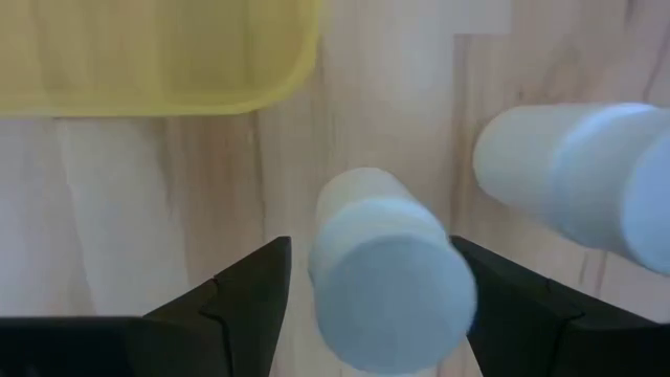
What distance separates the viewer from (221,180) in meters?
0.138

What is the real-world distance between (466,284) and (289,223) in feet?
0.271

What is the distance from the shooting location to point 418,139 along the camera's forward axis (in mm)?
136

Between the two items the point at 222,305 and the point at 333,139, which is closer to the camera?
the point at 222,305

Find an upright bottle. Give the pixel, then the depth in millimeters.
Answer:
[393,274], 74 millimeters

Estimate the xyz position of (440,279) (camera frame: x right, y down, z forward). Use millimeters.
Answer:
(22, 19, 74)

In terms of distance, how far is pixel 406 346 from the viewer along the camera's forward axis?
77 millimetres

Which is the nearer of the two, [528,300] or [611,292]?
[528,300]

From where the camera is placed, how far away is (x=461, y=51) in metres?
0.128

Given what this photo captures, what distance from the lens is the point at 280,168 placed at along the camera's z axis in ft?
0.449

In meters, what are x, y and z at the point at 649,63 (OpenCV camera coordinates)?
(0.120, -0.049, 0.130)

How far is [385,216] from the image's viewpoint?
0.082m

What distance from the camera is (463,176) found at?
0.139 m

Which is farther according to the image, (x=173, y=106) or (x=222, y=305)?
(x=173, y=106)

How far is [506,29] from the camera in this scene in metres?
0.127

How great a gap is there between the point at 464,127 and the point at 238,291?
10.7 cm

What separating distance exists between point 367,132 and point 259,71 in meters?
0.047

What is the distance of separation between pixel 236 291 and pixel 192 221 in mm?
84
